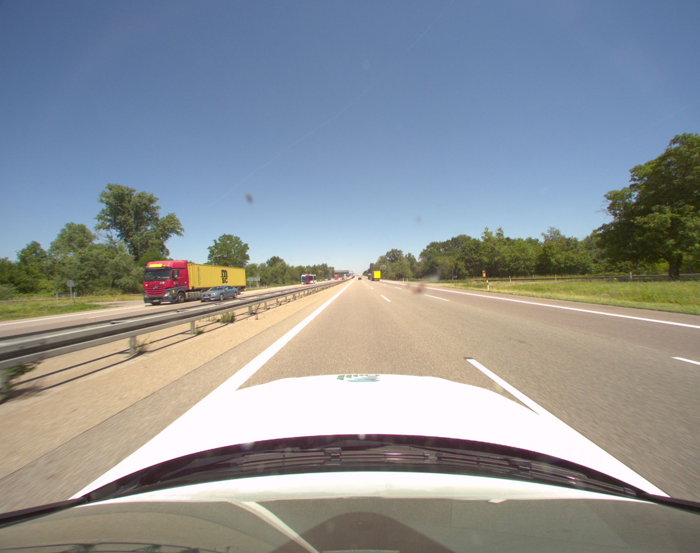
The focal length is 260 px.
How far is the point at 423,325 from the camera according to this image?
8.21m

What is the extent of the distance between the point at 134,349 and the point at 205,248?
8470cm

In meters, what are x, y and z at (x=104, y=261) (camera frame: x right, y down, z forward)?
(-52.88, -2.79, 55.37)

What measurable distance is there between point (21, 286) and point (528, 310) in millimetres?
81717

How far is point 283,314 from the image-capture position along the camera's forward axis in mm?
11166

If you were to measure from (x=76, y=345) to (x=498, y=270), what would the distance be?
3047 inches

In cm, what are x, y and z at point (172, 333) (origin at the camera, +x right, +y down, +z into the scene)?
(-549, 172, 788)

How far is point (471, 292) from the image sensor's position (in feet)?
83.2

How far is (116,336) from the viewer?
479 centimetres

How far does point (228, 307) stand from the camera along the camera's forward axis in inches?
354

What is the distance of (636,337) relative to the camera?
6.21 meters

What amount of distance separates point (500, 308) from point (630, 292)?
12.1 metres

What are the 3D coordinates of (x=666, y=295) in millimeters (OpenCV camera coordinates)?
(15502, 1005, 13020)

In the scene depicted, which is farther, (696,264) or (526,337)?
(696,264)

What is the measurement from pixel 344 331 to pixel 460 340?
3.06 meters

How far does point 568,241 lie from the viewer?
192 ft

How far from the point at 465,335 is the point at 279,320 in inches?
247

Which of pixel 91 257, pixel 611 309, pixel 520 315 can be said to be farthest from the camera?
pixel 91 257

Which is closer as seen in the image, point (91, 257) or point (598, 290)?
point (598, 290)

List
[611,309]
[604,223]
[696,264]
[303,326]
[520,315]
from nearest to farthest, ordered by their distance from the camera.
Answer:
[303,326], [520,315], [611,309], [604,223], [696,264]

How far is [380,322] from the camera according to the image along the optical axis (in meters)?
8.84

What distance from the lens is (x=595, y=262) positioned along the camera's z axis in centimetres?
5187

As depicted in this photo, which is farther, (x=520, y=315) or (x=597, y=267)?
(x=597, y=267)
